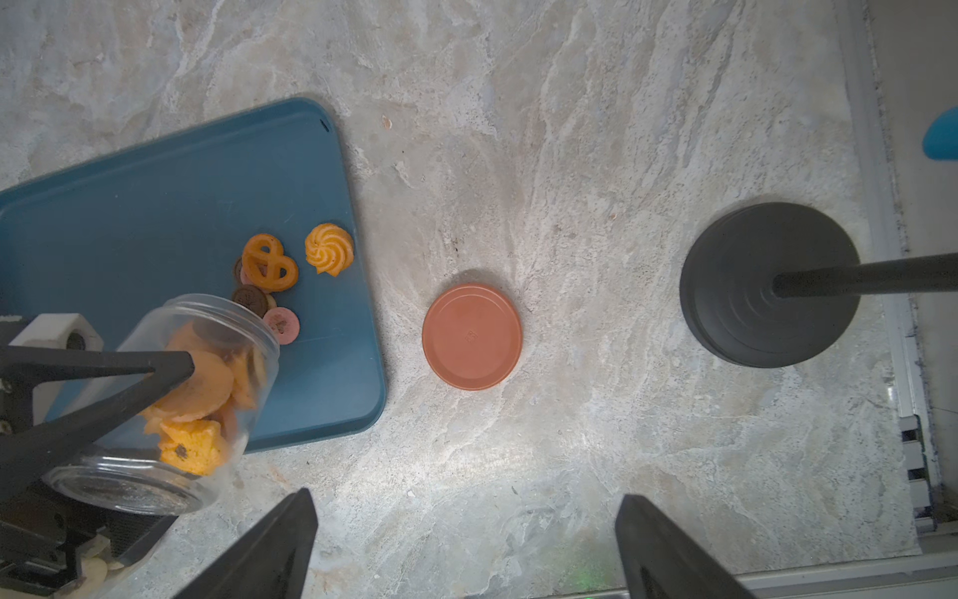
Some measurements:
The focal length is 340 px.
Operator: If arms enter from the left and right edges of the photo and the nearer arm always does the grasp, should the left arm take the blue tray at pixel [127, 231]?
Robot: Yes
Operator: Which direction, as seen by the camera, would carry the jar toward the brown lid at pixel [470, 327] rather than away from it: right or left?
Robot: Right
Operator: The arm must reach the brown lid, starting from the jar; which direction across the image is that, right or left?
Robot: Right
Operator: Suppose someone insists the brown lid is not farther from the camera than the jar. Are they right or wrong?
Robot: Wrong
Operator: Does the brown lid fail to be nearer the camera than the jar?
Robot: Yes
